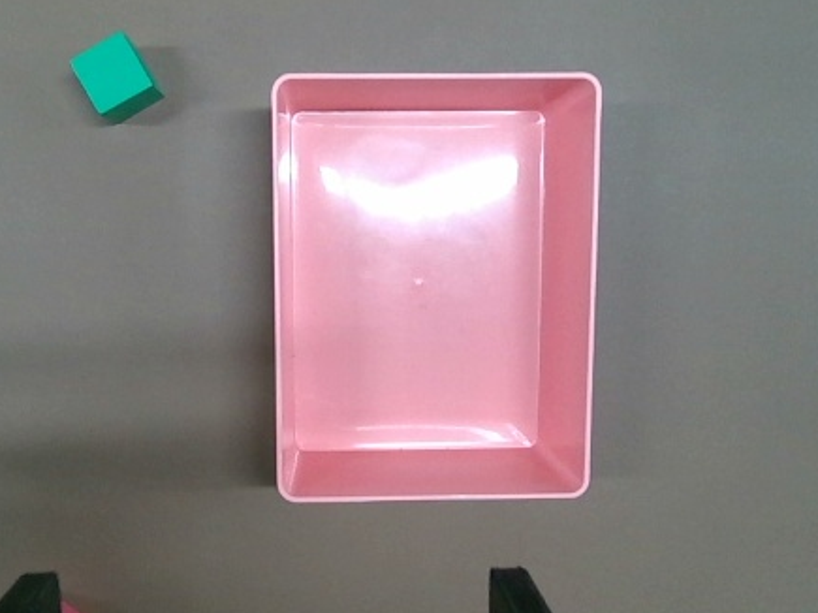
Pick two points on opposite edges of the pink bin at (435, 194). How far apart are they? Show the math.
Actual span: about 33.1 cm
Edge pixels: (437, 76), (437, 499)
Apparent span = 499 - 76 = 423 px
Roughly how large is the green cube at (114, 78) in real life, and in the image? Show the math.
Actual span: about 6.0 cm
Edge pixels: (96, 46), (136, 114)
Apparent span = sqrt((136 - 96)^2 + (114 - 46)^2) = 79 px
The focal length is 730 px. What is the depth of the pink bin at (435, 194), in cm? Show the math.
Distance from the camera = focal length * actual span / apparent span = 730 * 33.1 / 423 = 57.1 cm
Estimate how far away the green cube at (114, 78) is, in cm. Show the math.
Distance from the camera = focal length * actual span / apparent span = 730 * 6.0 / 79 = 55.4 cm
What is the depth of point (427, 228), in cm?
63.5
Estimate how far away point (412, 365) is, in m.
0.650
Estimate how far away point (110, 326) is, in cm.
64.5
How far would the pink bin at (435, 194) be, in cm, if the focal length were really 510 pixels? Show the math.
Distance from the camera = focal length * actual span / apparent span = 510 * 33.1 / 423 = 39.9 cm
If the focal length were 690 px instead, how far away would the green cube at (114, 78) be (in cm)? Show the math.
Distance from the camera = focal length * actual span / apparent span = 690 * 6.0 / 79 = 52.4 cm
